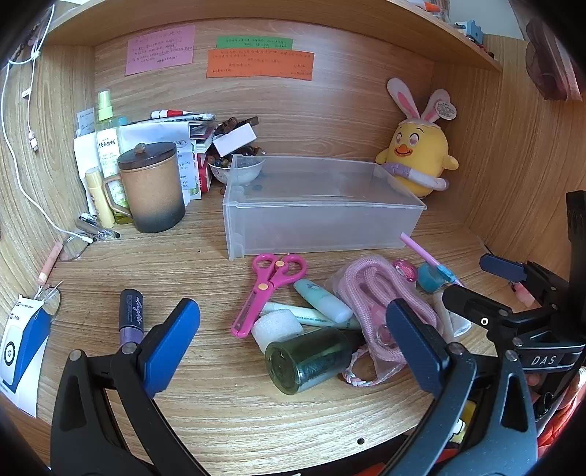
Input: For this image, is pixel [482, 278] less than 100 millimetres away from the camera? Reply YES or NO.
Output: NO
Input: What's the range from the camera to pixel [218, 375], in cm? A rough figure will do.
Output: 15 centimetres
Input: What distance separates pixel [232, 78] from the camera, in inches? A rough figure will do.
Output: 14 inches
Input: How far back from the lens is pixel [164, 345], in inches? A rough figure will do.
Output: 3 inches
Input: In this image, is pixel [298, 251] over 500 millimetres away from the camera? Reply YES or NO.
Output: NO
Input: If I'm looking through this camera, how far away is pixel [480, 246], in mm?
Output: 332 millimetres
